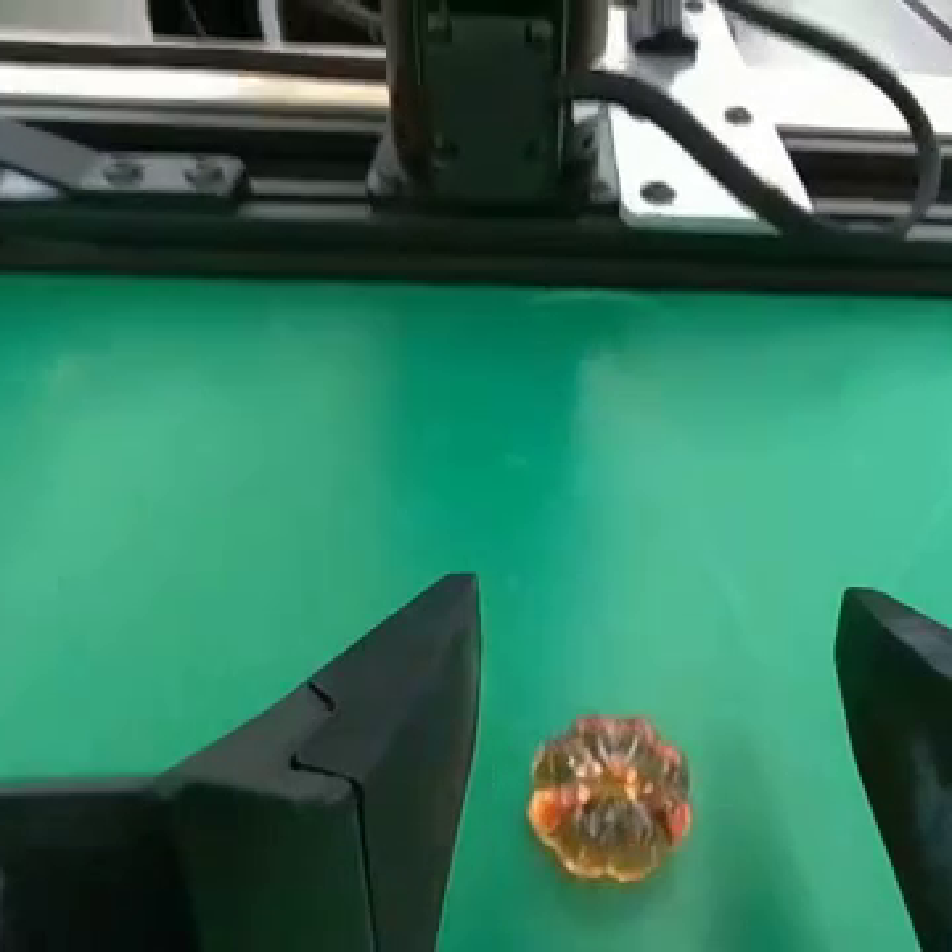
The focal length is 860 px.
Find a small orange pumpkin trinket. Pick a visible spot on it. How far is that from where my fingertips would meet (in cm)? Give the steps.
Where the fingertips would meet: pixel (669, 624), depth ≈ 10.9 cm
Small orange pumpkin trinket: pixel (609, 797), depth ≈ 11.8 cm
Forward = object depth - fingertip depth = 11.8 - 10.9 = 0.9 cm
Right of the fingertips ≈ -0.7 cm
Down from the fingertips ≈ 2.6 cm
Total distance = sqrt(forward^2 + right^2 + down^2) = sqrt(0.9^2 + (-0.7)^2 + 2.6^2) = 2.8 cm
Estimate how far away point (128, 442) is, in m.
0.173
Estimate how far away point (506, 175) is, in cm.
21.0
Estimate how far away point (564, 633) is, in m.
0.145
